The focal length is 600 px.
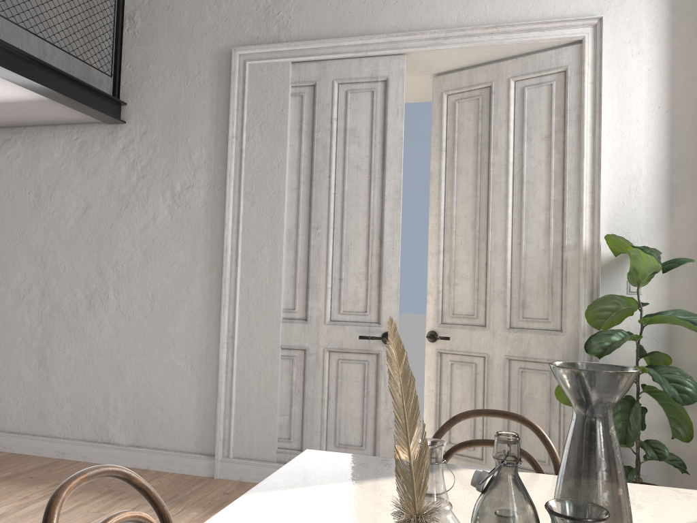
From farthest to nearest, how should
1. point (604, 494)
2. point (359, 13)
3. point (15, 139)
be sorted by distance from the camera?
1. point (15, 139)
2. point (359, 13)
3. point (604, 494)

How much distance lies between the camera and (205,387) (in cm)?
413

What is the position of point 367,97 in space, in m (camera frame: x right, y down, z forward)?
(0.13, -1.12, 3.97)

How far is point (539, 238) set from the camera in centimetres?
372

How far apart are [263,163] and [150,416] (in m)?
1.93

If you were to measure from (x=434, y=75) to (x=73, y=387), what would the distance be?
3.45 metres

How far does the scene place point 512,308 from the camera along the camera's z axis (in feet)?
12.5

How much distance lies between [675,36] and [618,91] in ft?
1.40

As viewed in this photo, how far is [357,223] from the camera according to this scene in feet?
12.9

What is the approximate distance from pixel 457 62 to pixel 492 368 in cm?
203

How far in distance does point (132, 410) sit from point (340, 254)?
186 cm

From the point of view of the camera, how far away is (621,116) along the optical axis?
3.51m

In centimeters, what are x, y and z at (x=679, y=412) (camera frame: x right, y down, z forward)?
(168, 74, 306)

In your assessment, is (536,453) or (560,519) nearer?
(560,519)

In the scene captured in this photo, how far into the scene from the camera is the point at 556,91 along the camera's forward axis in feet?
12.2

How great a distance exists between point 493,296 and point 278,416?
1.61 metres

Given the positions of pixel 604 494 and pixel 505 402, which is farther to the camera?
pixel 505 402

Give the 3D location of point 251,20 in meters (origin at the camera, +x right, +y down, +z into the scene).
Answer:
(-0.67, -1.70, 4.18)

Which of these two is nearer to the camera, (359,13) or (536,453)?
(536,453)

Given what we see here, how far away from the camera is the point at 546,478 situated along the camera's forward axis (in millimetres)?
1605

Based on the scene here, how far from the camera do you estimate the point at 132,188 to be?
14.3 ft

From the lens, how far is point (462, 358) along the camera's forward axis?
4.00 meters

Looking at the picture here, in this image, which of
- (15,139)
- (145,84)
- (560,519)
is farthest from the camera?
(15,139)
